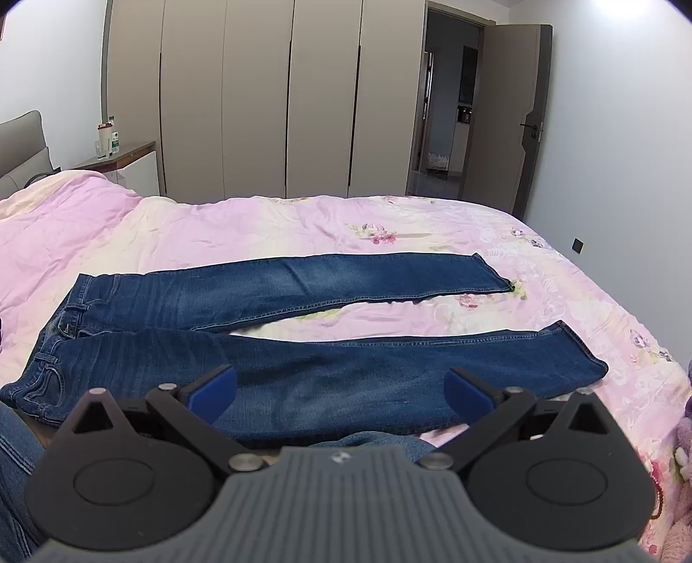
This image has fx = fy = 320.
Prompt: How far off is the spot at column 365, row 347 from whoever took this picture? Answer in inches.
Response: 18.6in or so.

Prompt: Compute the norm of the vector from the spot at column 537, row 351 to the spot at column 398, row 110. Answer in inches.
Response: roughly 73.2in

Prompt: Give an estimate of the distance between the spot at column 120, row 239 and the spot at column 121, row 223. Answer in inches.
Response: Roughly 5.3in in a straight line.

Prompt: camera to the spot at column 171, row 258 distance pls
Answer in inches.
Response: Roughly 26.9in.

